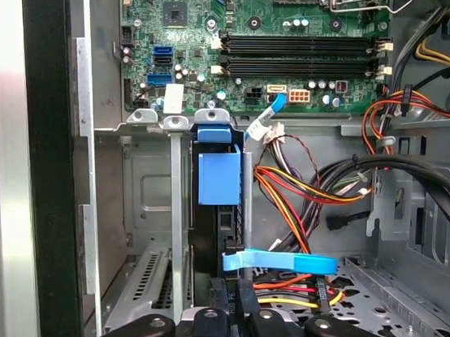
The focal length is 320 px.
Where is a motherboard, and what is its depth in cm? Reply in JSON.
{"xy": [241, 36], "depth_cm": 28.5}
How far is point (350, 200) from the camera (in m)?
0.252
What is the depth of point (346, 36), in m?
0.293
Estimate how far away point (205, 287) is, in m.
0.170
